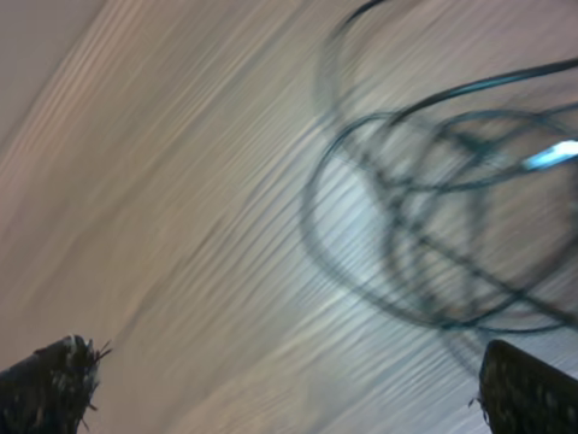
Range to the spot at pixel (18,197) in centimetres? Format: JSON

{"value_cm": 44.4}

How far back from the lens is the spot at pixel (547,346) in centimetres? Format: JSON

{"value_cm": 28.0}

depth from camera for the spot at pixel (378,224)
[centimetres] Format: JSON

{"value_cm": 31.6}

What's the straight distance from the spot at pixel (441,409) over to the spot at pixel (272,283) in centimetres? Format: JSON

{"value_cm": 16.8}

